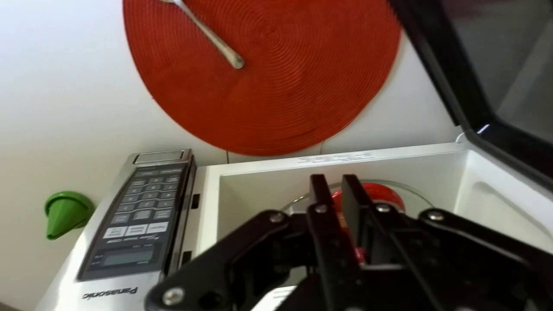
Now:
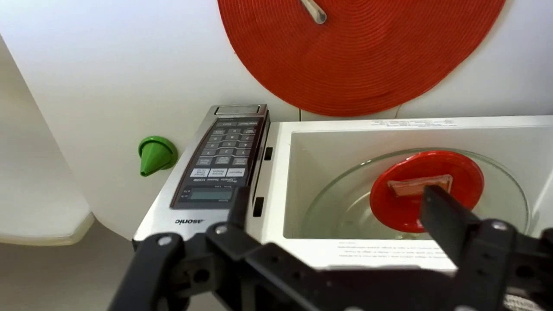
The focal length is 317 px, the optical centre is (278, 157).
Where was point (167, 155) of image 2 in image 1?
[81, 211]
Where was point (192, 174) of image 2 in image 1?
[105, 235]
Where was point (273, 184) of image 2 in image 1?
[201, 234]
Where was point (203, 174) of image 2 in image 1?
[119, 234]
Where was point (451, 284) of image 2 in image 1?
on the gripper
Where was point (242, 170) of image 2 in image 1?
[164, 224]
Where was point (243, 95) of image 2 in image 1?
[165, 140]
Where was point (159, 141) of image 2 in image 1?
[70, 197]
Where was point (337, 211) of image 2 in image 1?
hidden
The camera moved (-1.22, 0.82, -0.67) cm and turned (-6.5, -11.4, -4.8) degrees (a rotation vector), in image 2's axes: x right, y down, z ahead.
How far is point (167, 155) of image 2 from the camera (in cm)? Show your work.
Same point in image 1: (81, 211)
Lens distortion: small
Without the rotation = (81, 211) rotated by (6.5, 11.4, 4.8) degrees = (159, 159)
Shift in x = 159 − 167 = -8 px, too small to triangulate
Estimated depth ≈ 56.3 cm
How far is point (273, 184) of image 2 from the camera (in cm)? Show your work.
Same point in image 1: (201, 234)
Lens distortion: small
Without the rotation = (201, 234) rotated by (6.5, 11.4, 4.8) degrees = (262, 191)
Shift in x = 262 − 273 = -11 px
Pixels from centre = 262 − 278 = -16 px
Depth = (focal length × move right − pixels from centre × move ahead) ÷ shift = (317 × (-1.22) − (-16) × (-0.67)) ÷ (-11) = (-386.74 − 10.72) ÷ (-11) = -397.46 ÷ (-11) = 36.1 cm
